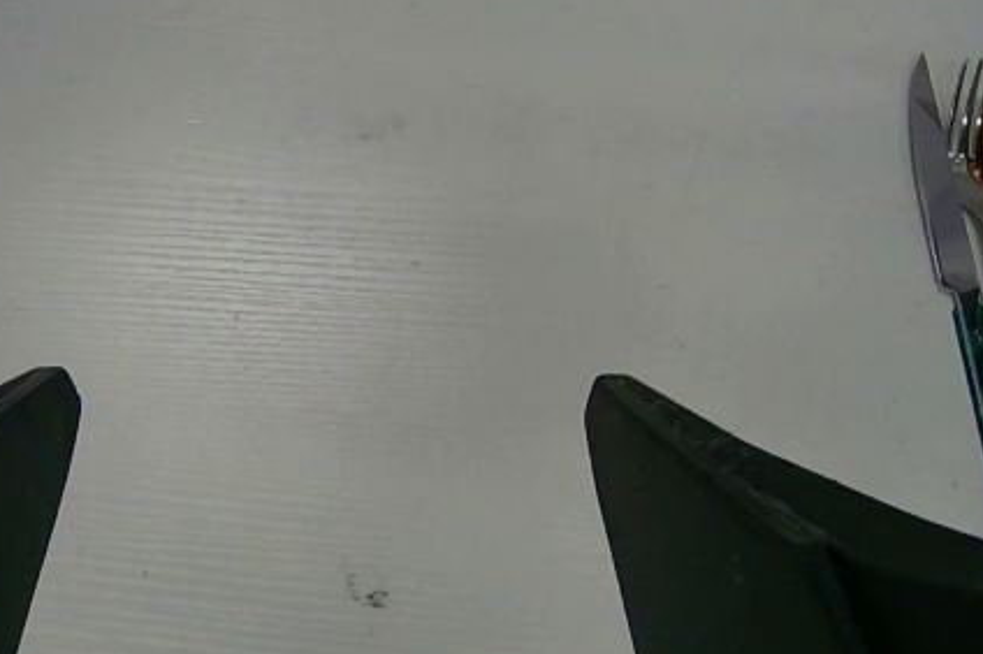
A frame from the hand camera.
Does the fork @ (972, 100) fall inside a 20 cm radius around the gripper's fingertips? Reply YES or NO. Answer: NO
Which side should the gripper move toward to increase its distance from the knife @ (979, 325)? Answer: left
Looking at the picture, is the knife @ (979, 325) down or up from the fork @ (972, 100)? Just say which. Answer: down
